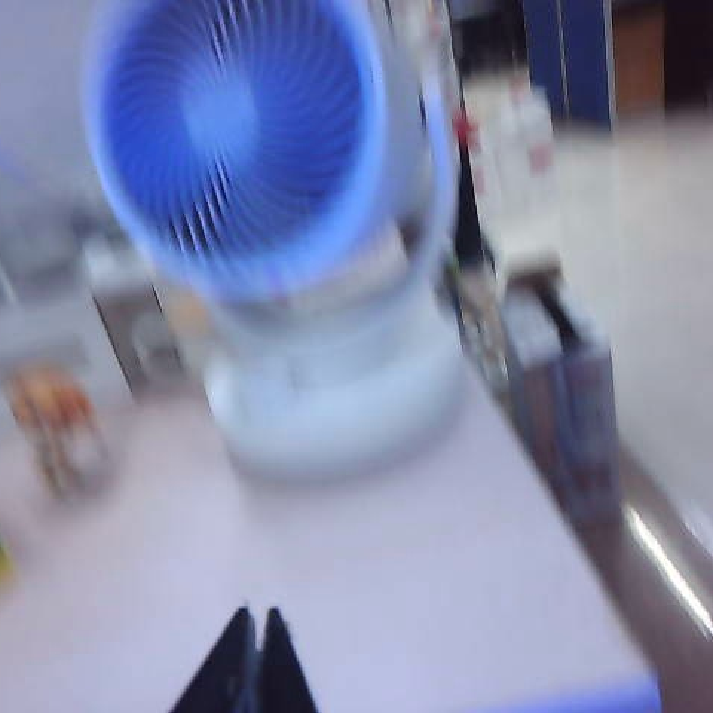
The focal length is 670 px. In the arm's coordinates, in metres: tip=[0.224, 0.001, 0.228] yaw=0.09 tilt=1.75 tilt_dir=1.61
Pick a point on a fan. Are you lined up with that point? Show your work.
Fan: pixel (272, 141)
Spot straight below the gripper: below the image
Gap right in the image: about -0.013 m
Gap up in the image: about 0.342 m
Image right, in the arm's axes = (cos(yaw), sin(yaw)) = (cos(0.09), sin(0.09)) = (0.996, 0.090)
Image up, in the arm's axes = (-sin(yaw), cos(yaw)) = (-0.090, 0.996)
Move = gap right * image right + gap up * image up = -0.013 * (0.996, 0.090) + 0.342 * (-0.090, 0.996) = (-0.044, 0.339) m
Goal = tip + move = (0.224, 0.001) + (-0.044, 0.339) = (0.180, 0.340) m
Length of the move = sqrt((-0.044)^2 + 0.339^2) = 0.342 m
Lined up (within 0.02 m)? 0.342 >= 0.02, so no
